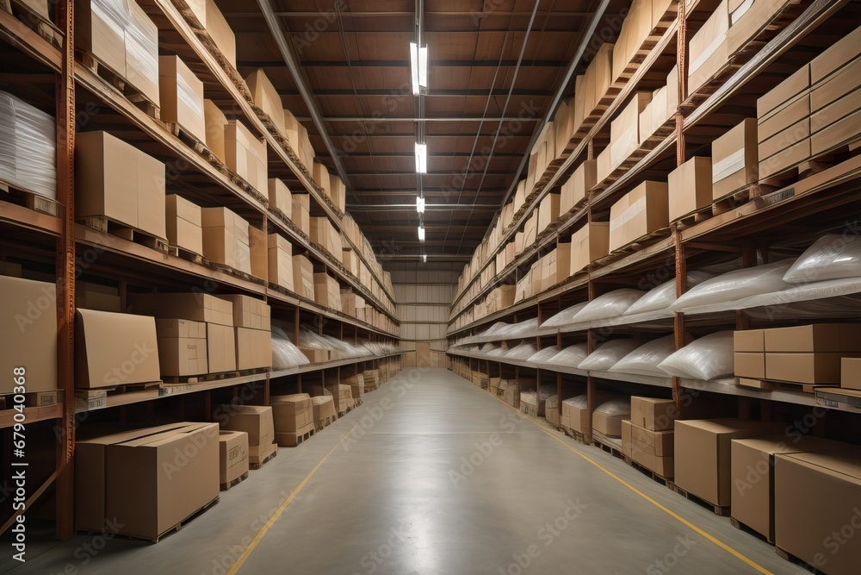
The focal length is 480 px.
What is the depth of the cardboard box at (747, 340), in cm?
329.6
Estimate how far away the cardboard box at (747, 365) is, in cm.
325.8
